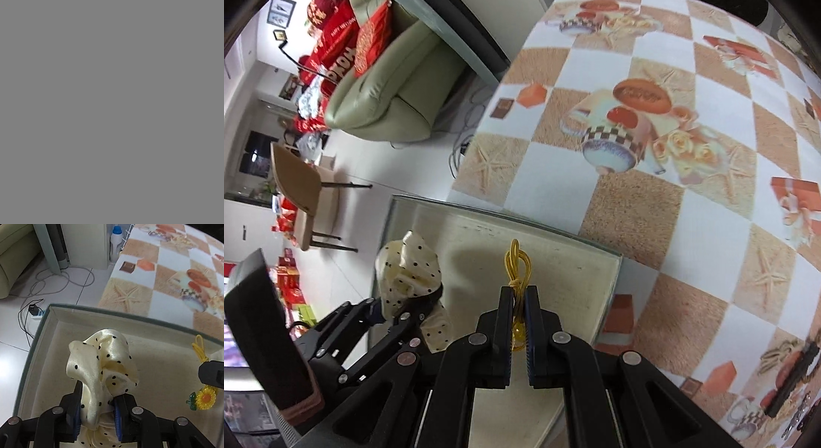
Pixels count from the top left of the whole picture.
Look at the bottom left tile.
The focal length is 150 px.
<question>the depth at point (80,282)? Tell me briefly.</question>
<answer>About 91cm.</answer>
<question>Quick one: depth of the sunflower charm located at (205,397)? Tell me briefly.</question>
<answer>Maybe 9cm.</answer>
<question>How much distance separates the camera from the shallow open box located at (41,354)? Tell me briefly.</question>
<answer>Somewhere near 13cm.</answer>
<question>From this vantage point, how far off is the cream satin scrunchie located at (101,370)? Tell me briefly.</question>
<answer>Roughly 9cm from the viewpoint.</answer>
